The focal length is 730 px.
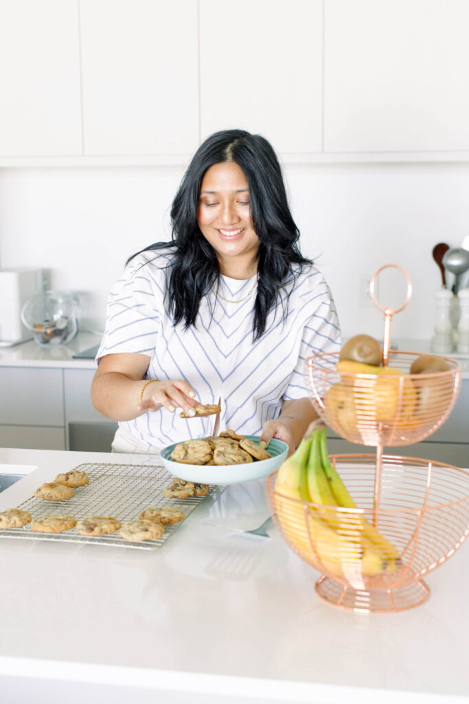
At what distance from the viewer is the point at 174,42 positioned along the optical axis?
258 centimetres

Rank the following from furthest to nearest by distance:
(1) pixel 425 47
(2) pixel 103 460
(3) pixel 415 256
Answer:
1. (3) pixel 415 256
2. (1) pixel 425 47
3. (2) pixel 103 460

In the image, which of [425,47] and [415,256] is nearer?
[425,47]

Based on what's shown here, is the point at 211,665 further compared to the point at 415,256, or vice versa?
the point at 415,256

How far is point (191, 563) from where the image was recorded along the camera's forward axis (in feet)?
3.28

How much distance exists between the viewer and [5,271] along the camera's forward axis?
293 centimetres

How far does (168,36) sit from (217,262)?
1.20 metres

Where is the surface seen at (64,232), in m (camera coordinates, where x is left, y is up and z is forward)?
(0.74, 0.52, 3.14)

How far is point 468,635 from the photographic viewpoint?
815mm

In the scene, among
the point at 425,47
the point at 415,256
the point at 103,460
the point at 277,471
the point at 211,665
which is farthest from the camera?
the point at 415,256

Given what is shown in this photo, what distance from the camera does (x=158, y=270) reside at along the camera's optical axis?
178 centimetres

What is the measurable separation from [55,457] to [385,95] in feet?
5.78

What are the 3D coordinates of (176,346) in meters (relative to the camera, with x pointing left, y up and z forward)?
(0.14, 0.01, 1.75)

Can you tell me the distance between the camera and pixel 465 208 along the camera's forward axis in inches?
113

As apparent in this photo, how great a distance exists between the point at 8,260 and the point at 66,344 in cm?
60

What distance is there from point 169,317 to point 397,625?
1.05 m

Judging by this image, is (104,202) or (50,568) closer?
(50,568)

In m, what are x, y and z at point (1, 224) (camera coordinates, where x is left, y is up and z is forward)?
(1.02, 0.56, 3.18)

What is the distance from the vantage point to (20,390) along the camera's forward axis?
2621 mm

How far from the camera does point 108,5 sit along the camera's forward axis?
259cm

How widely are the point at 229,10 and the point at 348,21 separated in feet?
1.36

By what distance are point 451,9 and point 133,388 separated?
5.84 ft

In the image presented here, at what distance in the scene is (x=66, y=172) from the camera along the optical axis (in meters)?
3.08
